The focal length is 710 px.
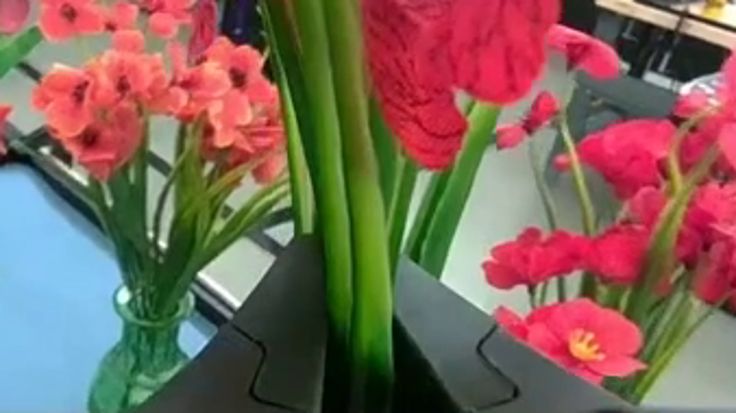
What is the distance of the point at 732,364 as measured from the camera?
2315 mm

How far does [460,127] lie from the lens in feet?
0.294

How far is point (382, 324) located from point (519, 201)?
2.940 metres

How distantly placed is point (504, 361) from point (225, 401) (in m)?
0.027

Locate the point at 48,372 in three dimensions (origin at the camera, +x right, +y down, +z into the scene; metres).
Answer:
(-0.246, 0.129, 0.530)

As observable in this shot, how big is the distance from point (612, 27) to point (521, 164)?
72.7cm

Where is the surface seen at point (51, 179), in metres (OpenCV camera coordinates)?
(-0.351, -0.029, 0.749)

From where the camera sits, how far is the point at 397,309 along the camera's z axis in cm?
8.3

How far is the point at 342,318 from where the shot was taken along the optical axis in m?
0.084

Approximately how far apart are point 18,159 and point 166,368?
1.505 feet

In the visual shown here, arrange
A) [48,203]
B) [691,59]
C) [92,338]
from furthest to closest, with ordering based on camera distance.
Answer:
1. [691,59]
2. [48,203]
3. [92,338]

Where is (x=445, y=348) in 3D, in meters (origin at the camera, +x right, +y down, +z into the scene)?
(0.007, 0.014, 0.072)

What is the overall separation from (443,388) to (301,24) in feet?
0.140

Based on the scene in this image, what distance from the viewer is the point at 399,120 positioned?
0.293ft

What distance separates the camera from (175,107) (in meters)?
0.330

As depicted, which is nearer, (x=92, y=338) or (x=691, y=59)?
(x=92, y=338)

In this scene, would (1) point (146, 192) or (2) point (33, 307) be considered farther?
(2) point (33, 307)

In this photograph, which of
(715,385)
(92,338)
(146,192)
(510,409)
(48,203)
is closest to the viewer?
(510,409)

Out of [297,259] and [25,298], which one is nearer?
[297,259]

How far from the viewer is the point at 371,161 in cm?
8.3

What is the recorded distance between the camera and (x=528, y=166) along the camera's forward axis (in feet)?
10.805

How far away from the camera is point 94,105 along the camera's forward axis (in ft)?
0.979
